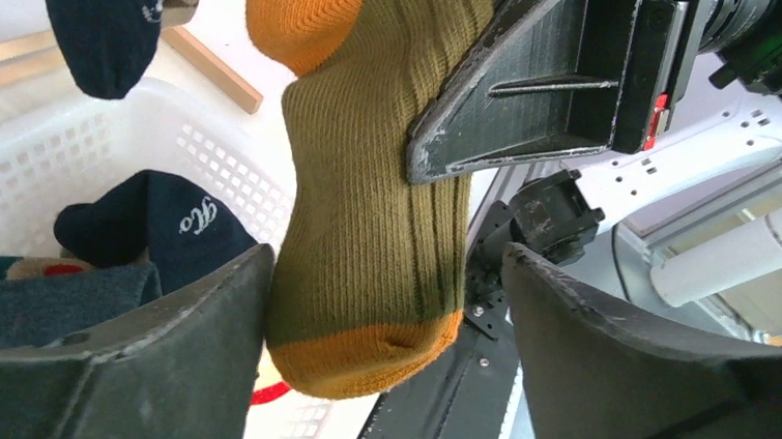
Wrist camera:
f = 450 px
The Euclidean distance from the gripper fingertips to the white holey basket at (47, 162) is 264 millimeters.
